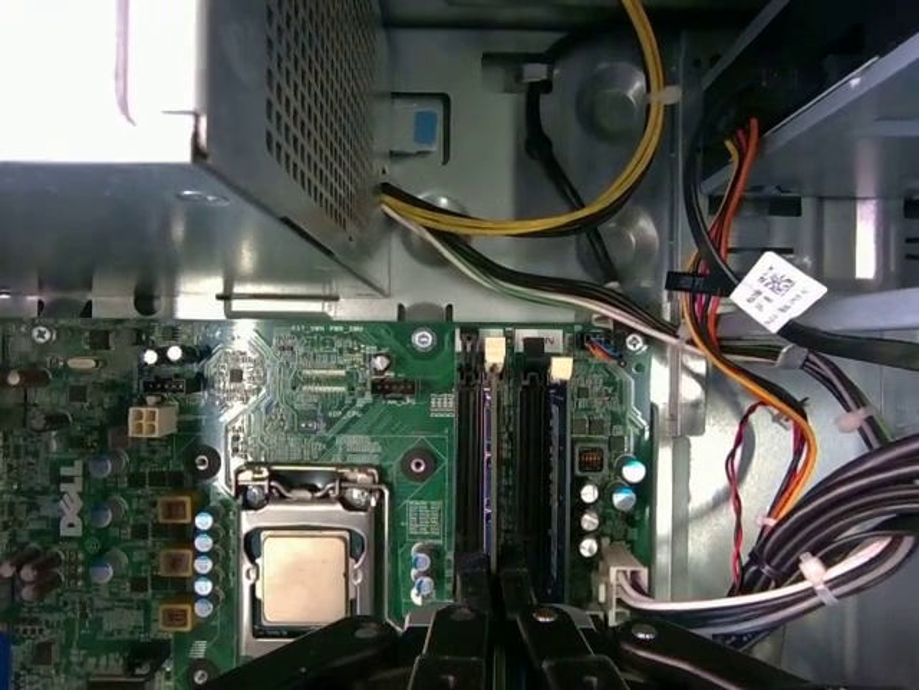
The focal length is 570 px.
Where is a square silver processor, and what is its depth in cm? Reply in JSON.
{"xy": [305, 564], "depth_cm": 19.0}
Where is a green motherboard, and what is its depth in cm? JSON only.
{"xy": [224, 488], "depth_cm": 19.4}
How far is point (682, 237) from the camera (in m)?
0.202
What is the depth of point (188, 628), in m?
0.190
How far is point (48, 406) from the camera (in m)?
0.196
